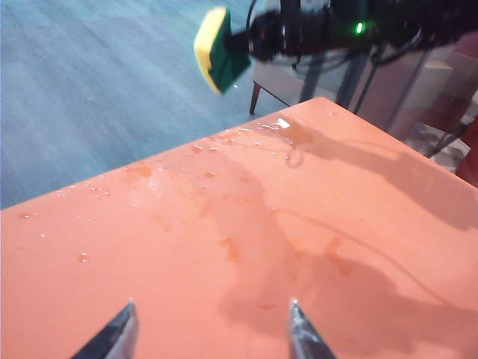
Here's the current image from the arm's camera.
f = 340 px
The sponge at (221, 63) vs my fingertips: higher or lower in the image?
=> higher
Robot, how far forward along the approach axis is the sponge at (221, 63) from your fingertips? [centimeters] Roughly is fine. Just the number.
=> 44
